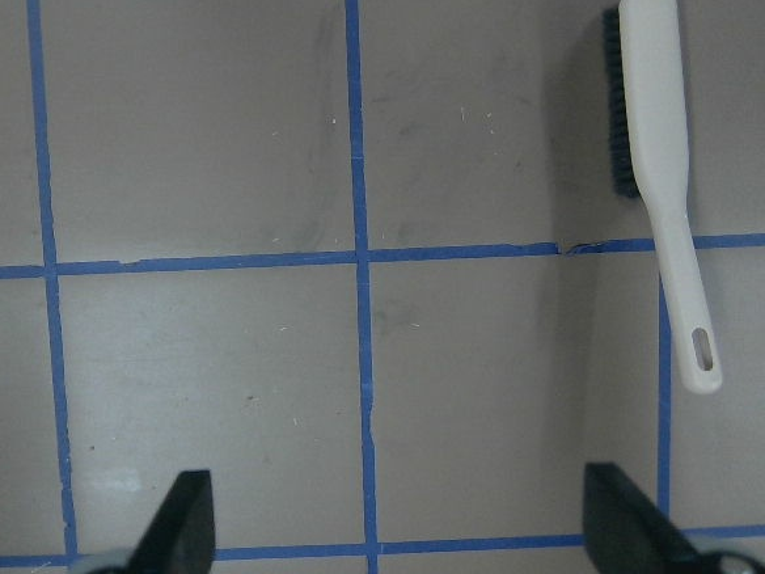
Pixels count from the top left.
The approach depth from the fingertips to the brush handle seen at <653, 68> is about 27.8 centimeters.
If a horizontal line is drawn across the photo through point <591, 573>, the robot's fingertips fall above it.
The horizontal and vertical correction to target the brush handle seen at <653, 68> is 19.5 centimeters to the right and 16.3 centimeters up.
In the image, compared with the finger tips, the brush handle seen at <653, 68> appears higher.
